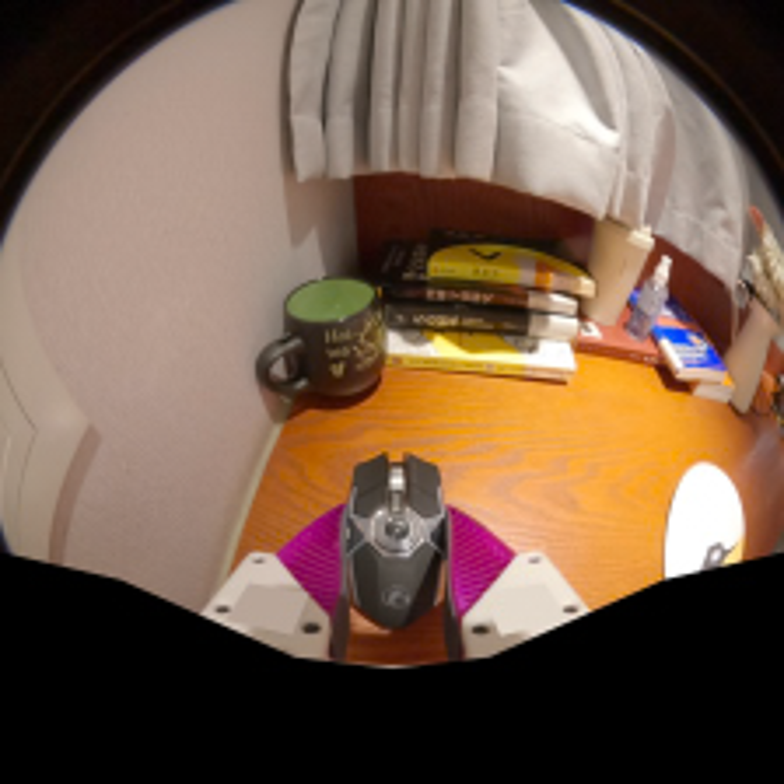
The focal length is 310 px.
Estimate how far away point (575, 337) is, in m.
0.308
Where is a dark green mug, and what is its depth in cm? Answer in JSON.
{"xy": [334, 341], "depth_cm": 23.6}
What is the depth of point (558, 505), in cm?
21.6
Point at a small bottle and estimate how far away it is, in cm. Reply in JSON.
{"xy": [638, 323], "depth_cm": 31.7}
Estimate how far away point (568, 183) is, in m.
0.159
